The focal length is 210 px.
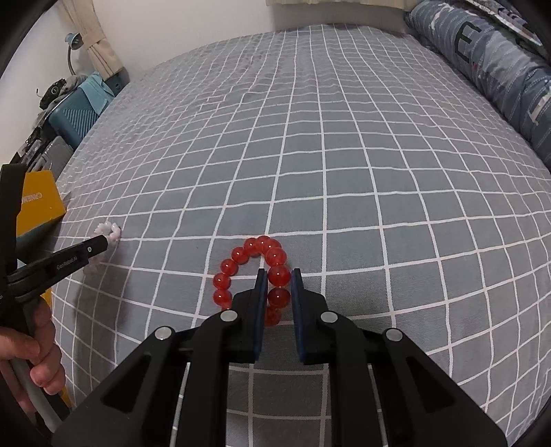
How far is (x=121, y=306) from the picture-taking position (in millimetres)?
161

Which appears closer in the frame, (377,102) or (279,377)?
(279,377)

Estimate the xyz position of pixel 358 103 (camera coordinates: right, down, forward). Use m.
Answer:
(0.132, -0.207, 0.304)

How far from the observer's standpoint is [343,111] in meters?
0.290

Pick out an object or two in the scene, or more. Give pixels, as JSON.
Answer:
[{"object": "red bracelet", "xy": [255, 275]}]

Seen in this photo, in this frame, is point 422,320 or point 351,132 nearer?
point 422,320

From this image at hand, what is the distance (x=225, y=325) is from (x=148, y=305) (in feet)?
0.473

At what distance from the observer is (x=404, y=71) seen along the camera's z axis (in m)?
0.383

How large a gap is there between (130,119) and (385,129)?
2.298 ft

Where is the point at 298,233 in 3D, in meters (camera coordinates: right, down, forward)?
(0.014, 0.008, 0.180)

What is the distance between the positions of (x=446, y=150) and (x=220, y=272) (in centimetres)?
31.3

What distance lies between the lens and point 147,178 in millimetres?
272

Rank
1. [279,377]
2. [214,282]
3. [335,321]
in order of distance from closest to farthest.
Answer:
[335,321] < [279,377] < [214,282]

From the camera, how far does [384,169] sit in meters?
0.206

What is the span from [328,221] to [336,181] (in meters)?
0.049

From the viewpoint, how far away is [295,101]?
32.5cm

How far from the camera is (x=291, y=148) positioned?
0.812 feet

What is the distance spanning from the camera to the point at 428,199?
17.4 centimetres
